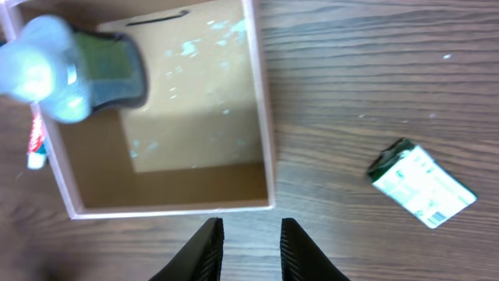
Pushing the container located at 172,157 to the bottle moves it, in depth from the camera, closer
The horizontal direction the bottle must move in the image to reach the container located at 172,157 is right.
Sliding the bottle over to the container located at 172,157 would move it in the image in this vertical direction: down.
